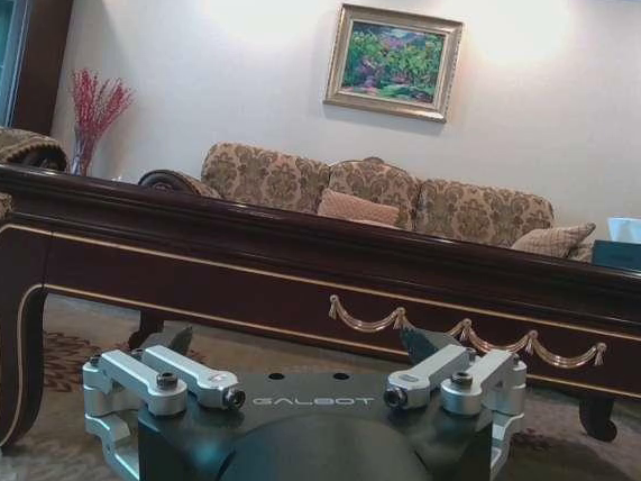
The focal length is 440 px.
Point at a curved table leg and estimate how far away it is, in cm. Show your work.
Position in the image: (16, 253)
Endpoints: (6, 444), (17, 226)
Span in pixels = √((17 − 6)² + (444 − 226)²) = 218 px
Physical span ≈ 38.7 cm
Distance from the camera = focal length × physical span ÷ span in pixels = 440 × 38.7 ÷ 218 = 78.1 cm
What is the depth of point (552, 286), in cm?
70.9
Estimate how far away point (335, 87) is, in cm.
289.7
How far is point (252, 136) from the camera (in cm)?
292.7
